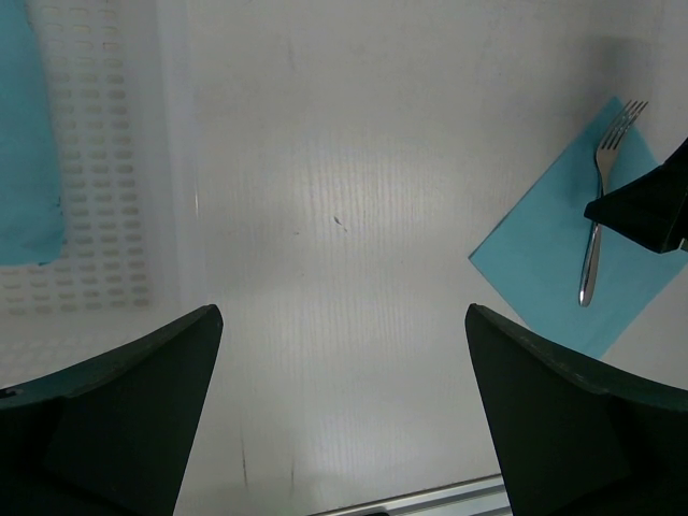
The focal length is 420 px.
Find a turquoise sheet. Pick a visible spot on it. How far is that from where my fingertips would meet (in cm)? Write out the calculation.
Where the fingertips would meet: at (341, 313), depth ≈ 14.9 cm
Turquoise sheet: at (27, 140), depth ≈ 24.0 cm
Forward = object depth − fingertip depth = 24.0 − 14.9 = 9.1 cm
Right of the fingertips ≈ -18.2 cm
Down from the fingertips ≈ -8.9 cm
Straight-line distance = √(forward² + right² + down²) = √(9.1² + (-18.2)² + (-8.9)²) = 22.2 cm
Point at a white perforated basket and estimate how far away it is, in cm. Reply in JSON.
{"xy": [108, 161], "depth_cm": 28.1}
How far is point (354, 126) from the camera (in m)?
0.321
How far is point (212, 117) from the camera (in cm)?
29.3
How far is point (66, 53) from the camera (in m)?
0.261
